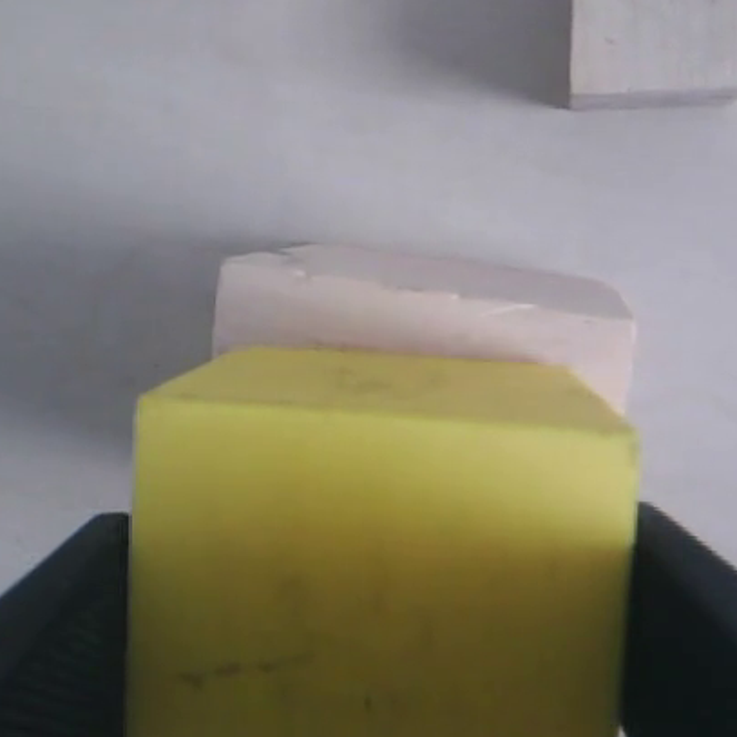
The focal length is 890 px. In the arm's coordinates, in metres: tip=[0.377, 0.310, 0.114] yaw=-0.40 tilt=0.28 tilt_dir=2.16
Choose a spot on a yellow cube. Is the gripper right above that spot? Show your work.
Yellow cube: at (382, 562)
Going straight down, the gripper lands at: (372, 578)
Offset right in the picture ≈ 0.003 m
Offset up in the picture ≈ 0.010 m
Picture right, in the arm's axes = (cos(yaw), sin(yaw)) = (cos(-0.40), sin(-0.40)) = (0.921, -0.389)
Picture up, in the arm's axes = (-sin(yaw), cos(yaw)) = (0.389, 0.921)
Move = offset right × picture right + offset up × picture up = 0.003 × (0.921, -0.389) + 0.010 × (0.389, 0.921) = (0.007, 0.008) m
Target = tip + move = (0.377, 0.310) + (0.007, 0.008) = (0.384, 0.318) m
Length of the move = √(0.007² + 0.008²) = 0.011 m
Lined up (within 0.02 m)? 0.011 < 0.02, so yes
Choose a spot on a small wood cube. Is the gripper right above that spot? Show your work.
Small wood cube: at (670, 8)
Going straight down, the gripper lands at: (372, 578)
Offset right in the picture ≈ 0.040 m
Offset up in the picture ≈ 0.087 m
Picture right, in the arm's axes = (cos(yaw), sin(yaw)) = (cos(-0.40), sin(-0.40)) = (0.921, -0.389)
Picture up, in the arm's axes = (-sin(yaw), cos(yaw)) = (0.389, 0.921)
Move = offset right × picture right + offset up × picture up = 0.040 × (0.921, -0.389) + 0.087 × (0.389, 0.921) = (0.071, 0.065) m
Target = tip + move = (0.377, 0.310) + (0.071, 0.065) = (0.448, 0.375) m
Length of the move = √(0.071² + 0.065²) = 0.096 m
Lined up (within 0.02 m)? 0.096 ≥ 0.02, so no
